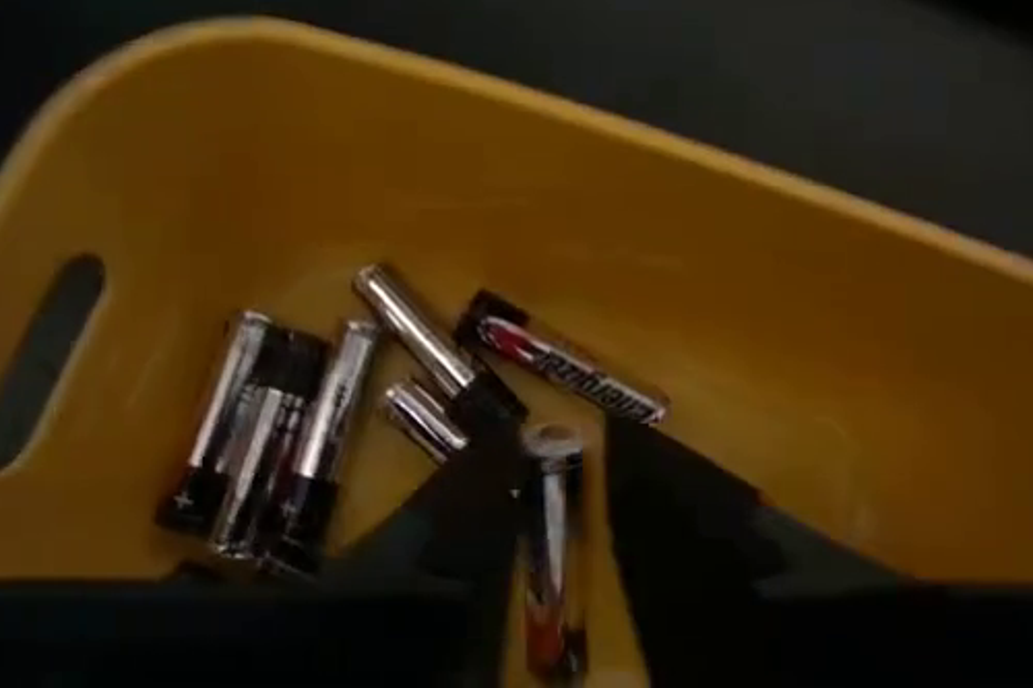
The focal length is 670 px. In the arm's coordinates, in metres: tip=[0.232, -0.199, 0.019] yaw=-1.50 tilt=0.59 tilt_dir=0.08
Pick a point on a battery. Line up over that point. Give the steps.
Battery: pixel (550, 546)
Going straight down, the gripper lands at: (543, 441)
Gap right in the image: about 0.002 m
Gap up in the image: about -0.020 m
Image right, in the arm's axes = (cos(yaw), sin(yaw)) = (cos(-1.50), sin(-1.50)) = (0.071, -0.997)
Image up, in the arm's axes = (-sin(yaw), cos(yaw)) = (0.997, 0.071)
Move = gap right * image right + gap up * image up = 0.002 * (0.071, -0.997) + (-0.020) * (0.997, 0.071) = (-0.020, -0.003) m
New position = tip + move = (0.232, -0.199) + (-0.020, -0.003) = (0.212, -0.202) m
Distance to move = sqrt((-0.020)^2 + (-0.003)^2) = 0.02022 m
Already lined up (within 0.02 m)? 0.02022 >= 0.02, so no
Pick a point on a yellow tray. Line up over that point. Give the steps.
Yellow tray: pixel (815, 317)
Going straight down, the gripper lands at: (543, 441)
Gap right in the image: about 0.046 m
Gap up in the image: about 0.020 m
Image right, in the arm's axes = (cos(yaw), sin(yaw)) = (cos(-1.50), sin(-1.50)) = (0.071, -0.997)
Image up, in the arm's axes = (-sin(yaw), cos(yaw)) = (0.997, 0.071)
Move = gap right * image right + gap up * image up = 0.046 * (0.071, -0.997) + 0.020 * (0.997, 0.071) = (0.023, -0.044) m
New position = tip + move = (0.232, -0.199) + (0.023, -0.044) = (0.255, -0.243) m
Distance to move = sqrt(0.023^2 + (-0.044)^2) = 0.050 m
Already lined up (within 0.02 m)? 0.050 >= 0.02, so no
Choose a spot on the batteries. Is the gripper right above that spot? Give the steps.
Batteries: pixel (282, 436)
Going straight down, the gripper lands at: (543, 441)
Gap right in the image: about -0.051 m
Gap up in the image: about 0.001 m
Image right, in the arm's axes = (cos(yaw), sin(yaw)) = (cos(-1.50), sin(-1.50)) = (0.071, -0.997)
Image up, in the arm's axes = (-sin(yaw), cos(yaw)) = (0.997, 0.071)
Move = gap right * image right + gap up * image up = -0.051 * (0.071, -0.997) + 0.001 * (0.997, 0.071) = (-0.003, 0.051) m
New position = tip + move = (0.232, -0.199) + (-0.003, 0.051) = (0.229, -0.148) m
Distance to move = sqrt((-0.003)^2 + 0.051^2) = 0.051 m
Lined up (within 0.02 m)? 0.051 >= 0.02, so no
